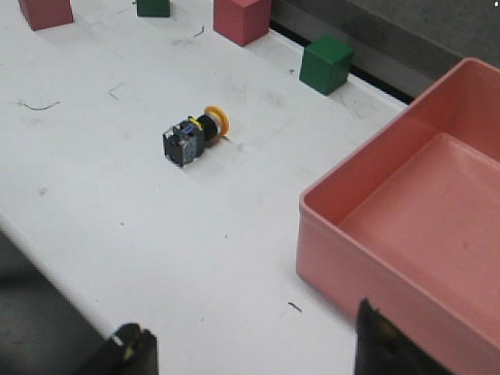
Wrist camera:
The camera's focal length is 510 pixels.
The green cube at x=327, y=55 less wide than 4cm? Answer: No
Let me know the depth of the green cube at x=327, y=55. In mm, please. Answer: Approx. 648mm
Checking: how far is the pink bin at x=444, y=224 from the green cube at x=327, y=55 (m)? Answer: Approx. 0.261m
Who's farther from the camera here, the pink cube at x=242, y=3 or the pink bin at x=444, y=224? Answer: The pink cube
